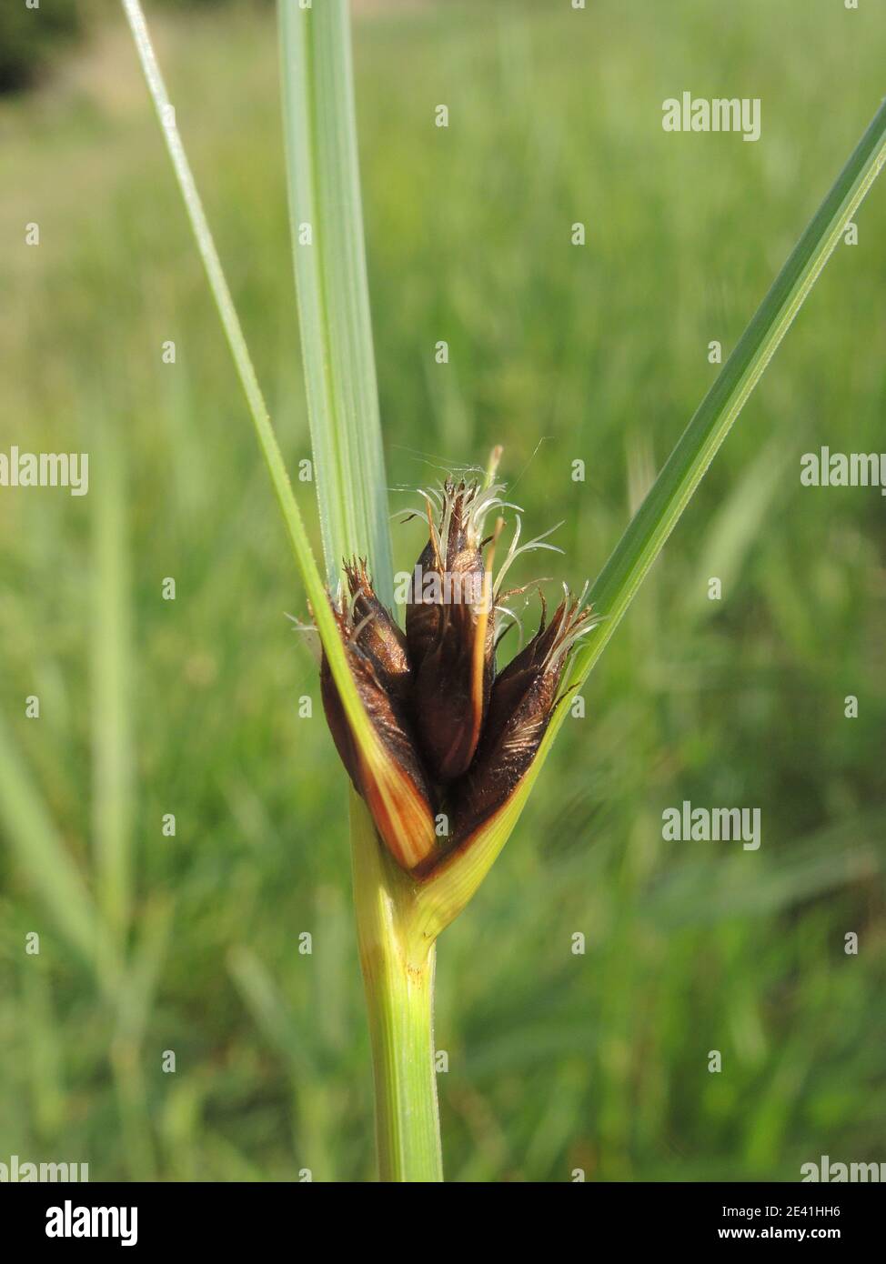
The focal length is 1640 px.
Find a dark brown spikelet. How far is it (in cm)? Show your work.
Pixel: (388, 722)
Edges: (350, 566), (411, 868)
Size in pixels = √((411 - 350)² + (868 - 566)²) = 308 px
True size ≈ 1.6 cm
Depth = focal length × true size / size in pixels = 1640 × 1.6 / 308 = 8.5 cm
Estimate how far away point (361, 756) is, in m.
0.085
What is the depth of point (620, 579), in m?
0.089
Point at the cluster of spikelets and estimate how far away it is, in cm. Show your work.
Pixel: (447, 683)
Edges: (416, 876), (477, 486)
Size in pixels = √((477 - 416)² + (876 - 486)²) = 395 px
True size ≈ 2.1 cm
Depth = focal length × true size / size in pixels = 1640 × 2.1 / 395 = 8.7 cm
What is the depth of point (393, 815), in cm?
8.5
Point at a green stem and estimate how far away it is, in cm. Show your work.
Pixel: (397, 1008)
Edges: (351, 791), (416, 1178)
Size in pixels = √((416 - 351)² + (1178 - 791)²) = 392 px
True size ≈ 2.1 cm
Depth = focal length × true size / size in pixels = 1640 × 2.1 / 392 = 8.8 cm
